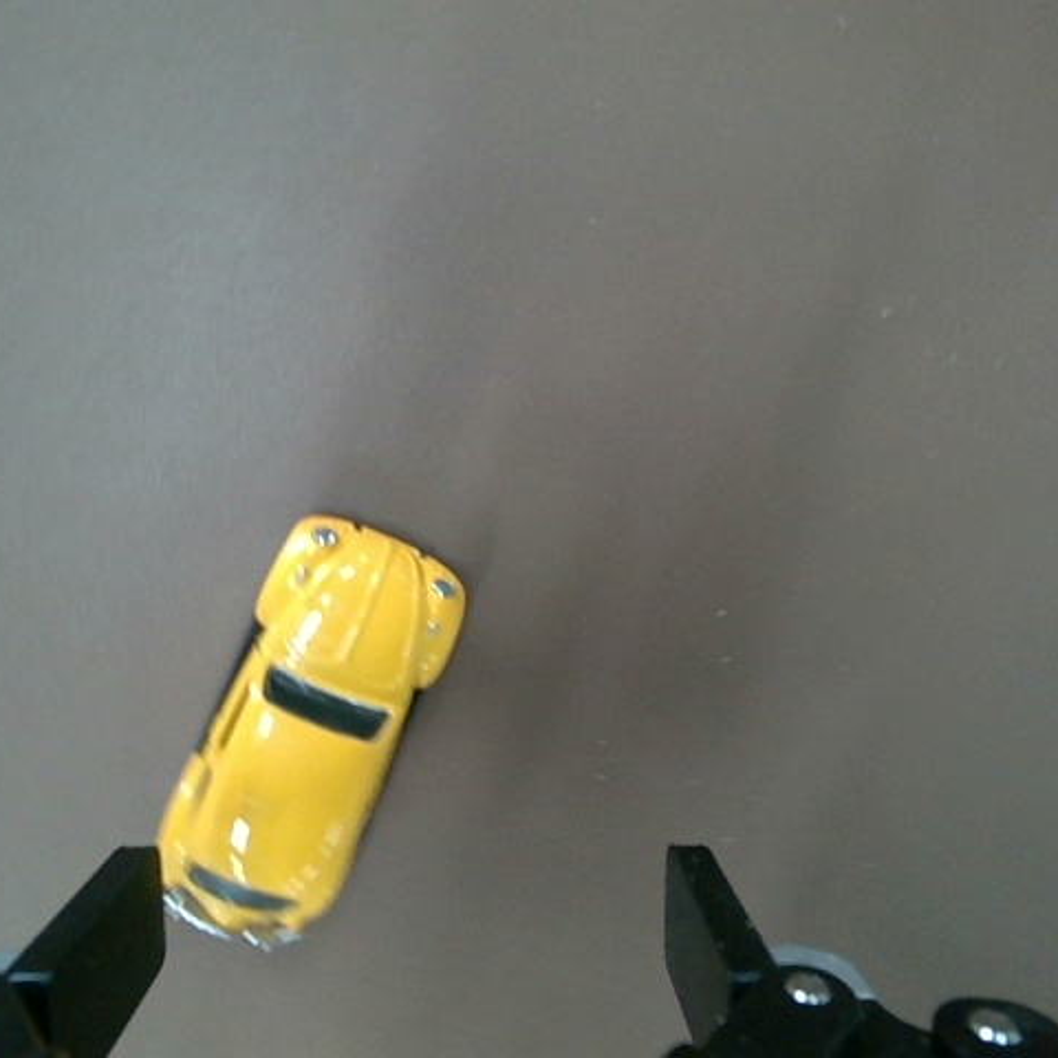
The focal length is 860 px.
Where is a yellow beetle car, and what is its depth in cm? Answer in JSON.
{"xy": [358, 616], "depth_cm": 19.6}
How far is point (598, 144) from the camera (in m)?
0.213
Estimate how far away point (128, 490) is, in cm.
21.3
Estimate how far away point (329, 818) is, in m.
0.193
